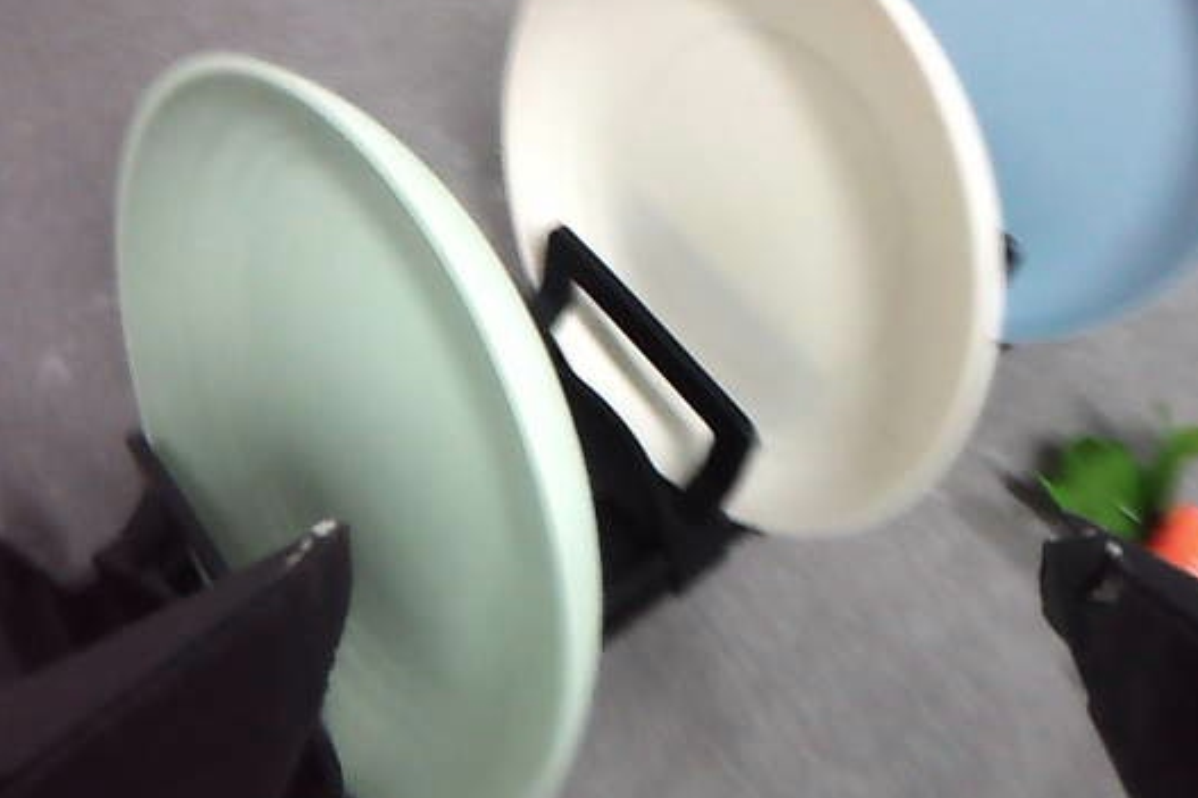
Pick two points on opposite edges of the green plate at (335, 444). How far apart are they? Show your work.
True size ≈ 19.5 cm
Edge pixels: (167, 74), (566, 775)
Size in pixels = sqrt((566 - 167)^2 + (775 - 74)^2) = 807 px
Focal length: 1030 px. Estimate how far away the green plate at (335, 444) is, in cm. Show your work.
Distance from the camera = focal length * true size / size in pixels = 1030 * 19.5 / 807 = 24.9 cm
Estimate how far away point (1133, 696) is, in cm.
11.3
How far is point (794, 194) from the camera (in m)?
0.329
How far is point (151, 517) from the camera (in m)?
0.324
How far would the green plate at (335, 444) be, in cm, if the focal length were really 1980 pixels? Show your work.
Distance from the camera = focal length * true size / size in pixels = 1980 * 19.5 / 807 = 47.8 cm
